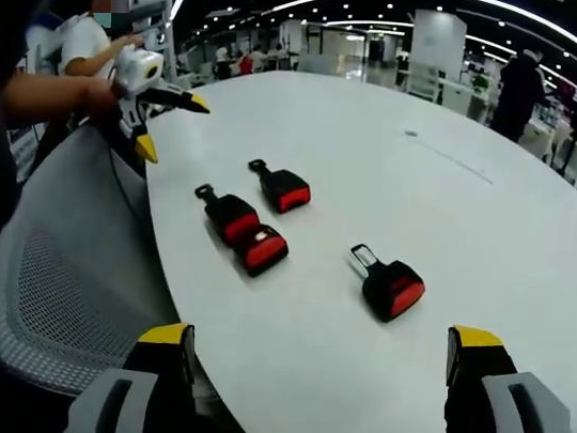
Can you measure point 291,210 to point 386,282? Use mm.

170

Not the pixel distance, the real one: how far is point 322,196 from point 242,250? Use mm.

158

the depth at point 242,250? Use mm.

235

